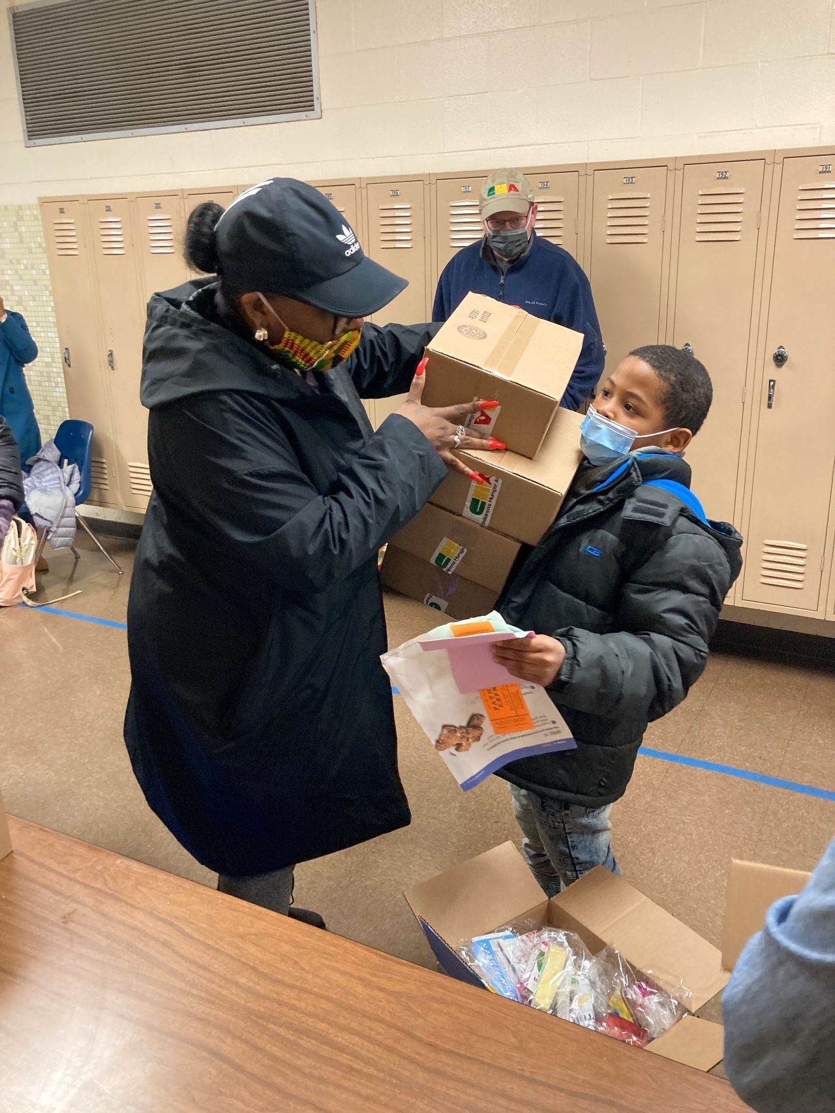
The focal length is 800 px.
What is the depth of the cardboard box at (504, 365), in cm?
137.8
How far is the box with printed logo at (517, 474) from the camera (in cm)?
138.7
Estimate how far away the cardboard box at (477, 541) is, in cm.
146.7
